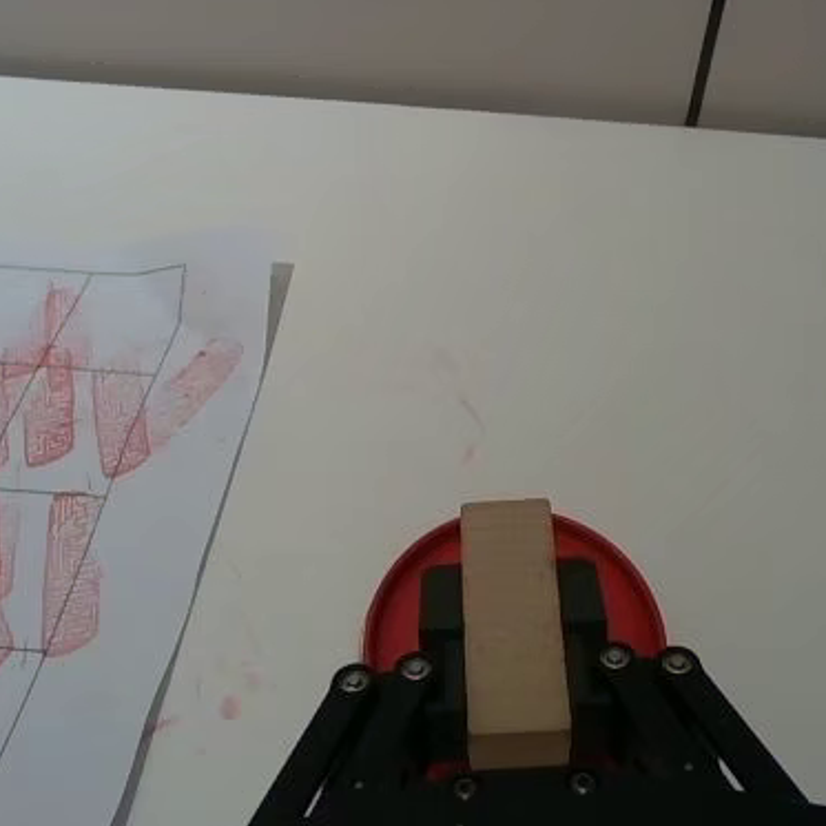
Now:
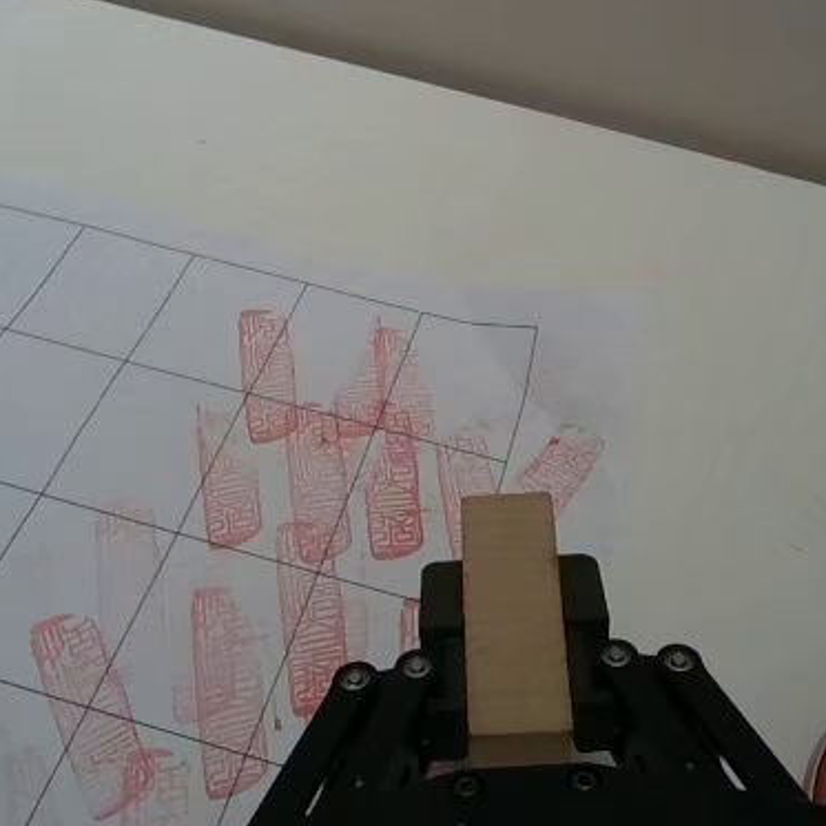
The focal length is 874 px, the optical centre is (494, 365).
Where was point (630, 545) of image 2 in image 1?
[264, 422]
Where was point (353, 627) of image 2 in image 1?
[6, 525]
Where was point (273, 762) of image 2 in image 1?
out of view
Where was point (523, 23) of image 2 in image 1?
[186, 29]
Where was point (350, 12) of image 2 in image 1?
[40, 47]
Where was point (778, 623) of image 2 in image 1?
[395, 462]
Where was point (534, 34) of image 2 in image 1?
[198, 37]
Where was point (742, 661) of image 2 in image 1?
[362, 496]
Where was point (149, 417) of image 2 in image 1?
out of view
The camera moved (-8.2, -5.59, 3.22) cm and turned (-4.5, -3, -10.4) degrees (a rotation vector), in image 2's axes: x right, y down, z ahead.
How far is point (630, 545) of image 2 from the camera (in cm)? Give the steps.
Match in image 1: (264, 422)
Lens distortion: small
Without the rotation = (264, 422) rotated by (4.5, 3, 10.4) degrees = (312, 316)
Parallax in x = 312 − 630 = -318 px
Pixels from centre = 312 − 494 = -182 px
Depth = (focal length × move right − pixels from centre × move ahead) / parallax = (874 × (-8.2) − (-182) × 3.22) / (-318) = (-7166.8 − (-586.04)) / (-318) = -6580.76 / (-318) = 20.7 cm
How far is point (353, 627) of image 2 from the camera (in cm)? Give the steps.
Match in image 1: (6, 525)
Lens distortion: small
Without the rotation = (6, 525) rotated by (4.5, 3, 10.4) degrees = (54, 369)
Parallax in x = 54 − 353 = -299 px
Pixels from centre = 54 − 494 = -440 px
Depth = (focal length × move right − pixels from centre × move ahead) / parallax = (874 × (-8.2) − (-440) × 3.22) / (-299) = (-7166.8 − (-1416.8)) / (-299) = -5750 / (-299) = 19.2 cm
